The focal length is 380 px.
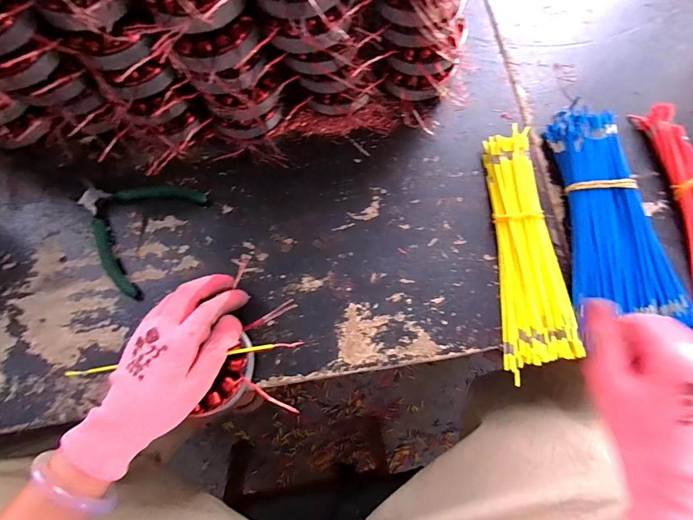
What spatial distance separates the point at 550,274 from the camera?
1.214 ft

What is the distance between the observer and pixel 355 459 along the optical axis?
85.1cm

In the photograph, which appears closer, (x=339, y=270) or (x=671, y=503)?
(x=671, y=503)

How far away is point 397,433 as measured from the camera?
0.866 m

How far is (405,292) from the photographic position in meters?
0.388

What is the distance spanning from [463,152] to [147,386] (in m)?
0.389

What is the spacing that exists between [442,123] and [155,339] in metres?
0.373

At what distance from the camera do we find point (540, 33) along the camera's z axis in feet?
1.521

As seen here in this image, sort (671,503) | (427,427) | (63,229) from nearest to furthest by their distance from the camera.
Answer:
(671,503), (63,229), (427,427)

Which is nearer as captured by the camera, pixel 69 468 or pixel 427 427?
pixel 69 468

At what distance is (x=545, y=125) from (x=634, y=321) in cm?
25.0

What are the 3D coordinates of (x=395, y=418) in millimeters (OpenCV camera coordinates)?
(115, 370, 879)

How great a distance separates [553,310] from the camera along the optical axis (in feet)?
1.188

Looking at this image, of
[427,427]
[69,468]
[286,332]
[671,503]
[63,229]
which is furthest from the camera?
[427,427]

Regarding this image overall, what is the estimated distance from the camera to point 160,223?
1.376 ft

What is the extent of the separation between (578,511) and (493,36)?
0.514 meters

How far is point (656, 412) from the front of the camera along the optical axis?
0.243 m

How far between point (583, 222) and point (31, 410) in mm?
574

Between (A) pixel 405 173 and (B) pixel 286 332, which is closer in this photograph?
(B) pixel 286 332

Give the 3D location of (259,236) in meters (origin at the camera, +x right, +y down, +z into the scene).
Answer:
(-0.096, -0.026, 0.412)

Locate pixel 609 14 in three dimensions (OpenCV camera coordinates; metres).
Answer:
(0.327, -0.305, 0.467)

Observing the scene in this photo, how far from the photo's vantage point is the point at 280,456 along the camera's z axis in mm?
861

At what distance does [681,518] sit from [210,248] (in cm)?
43.3
